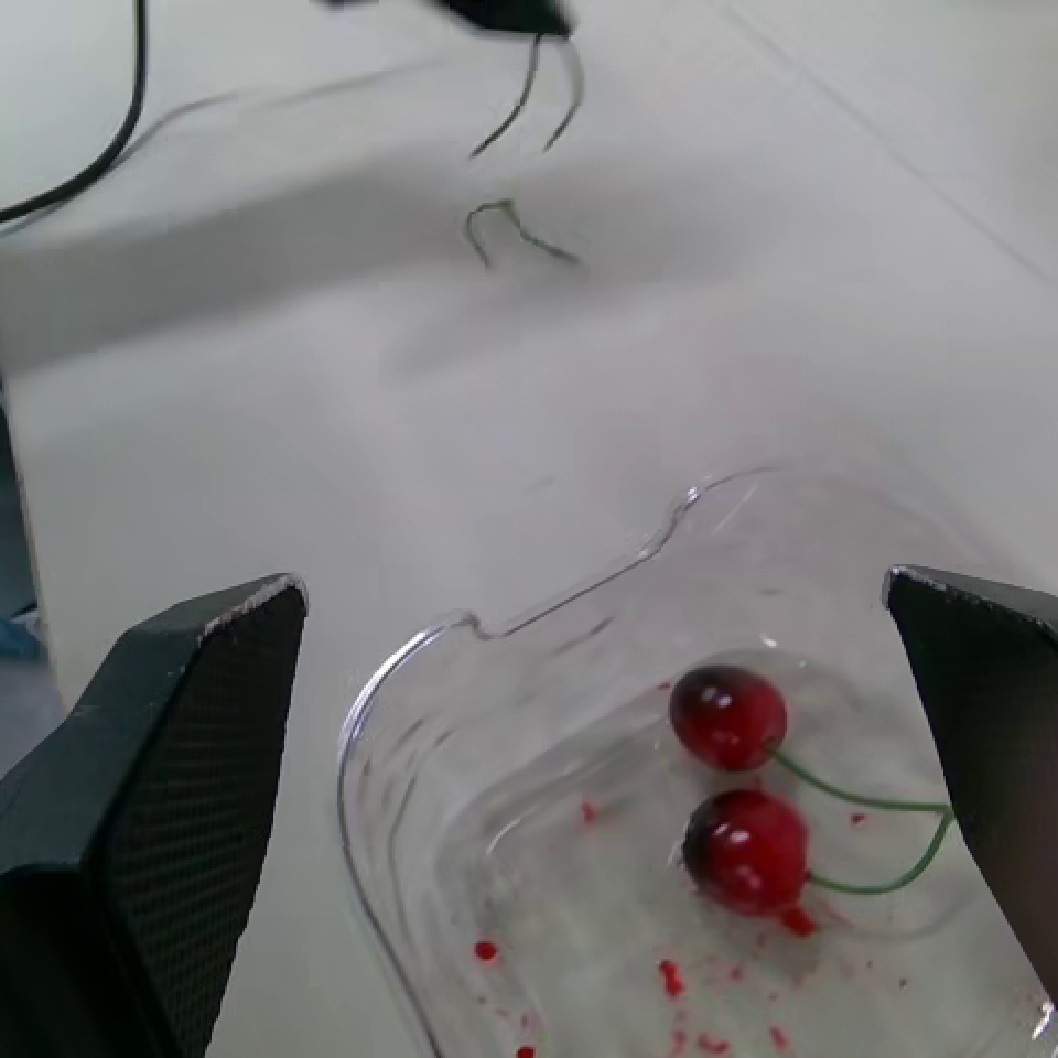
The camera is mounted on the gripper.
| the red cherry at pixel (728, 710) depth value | 22.2 cm |
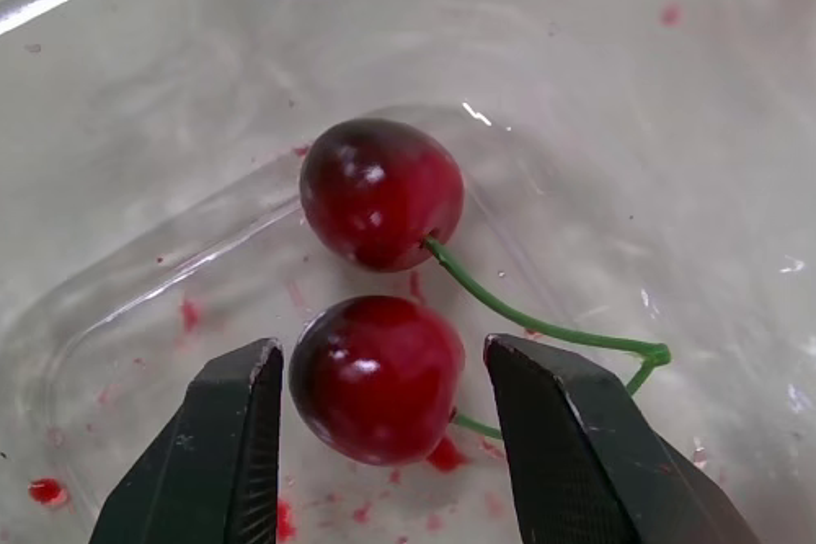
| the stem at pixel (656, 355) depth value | 12.8 cm |
